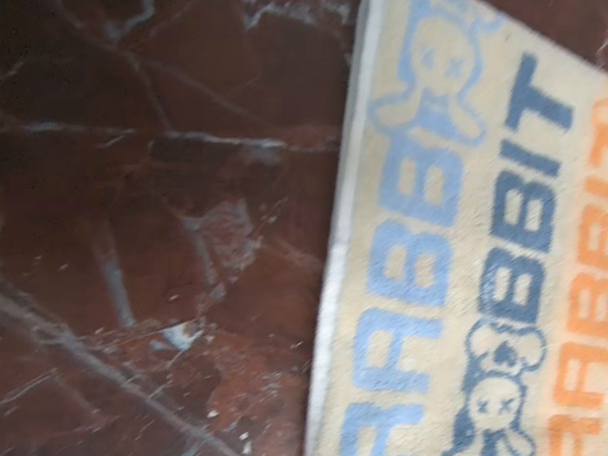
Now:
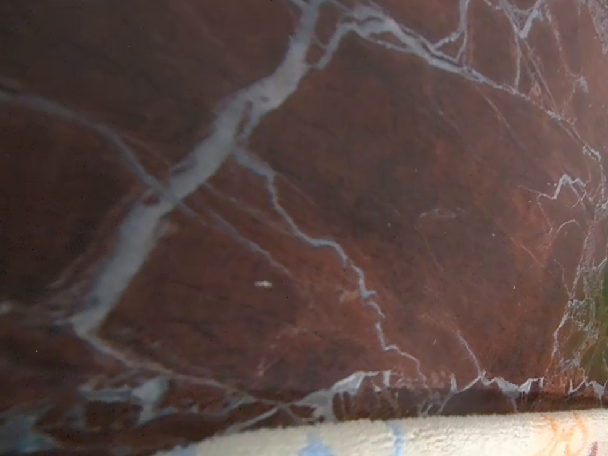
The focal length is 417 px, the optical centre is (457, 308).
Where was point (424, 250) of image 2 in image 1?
out of view
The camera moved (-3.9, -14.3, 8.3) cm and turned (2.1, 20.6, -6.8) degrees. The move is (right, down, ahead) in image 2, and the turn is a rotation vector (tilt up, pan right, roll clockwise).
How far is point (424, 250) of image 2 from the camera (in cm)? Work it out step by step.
In image 1: out of view, so can't triangulate
Estimated depth ≈ 12.9 cm
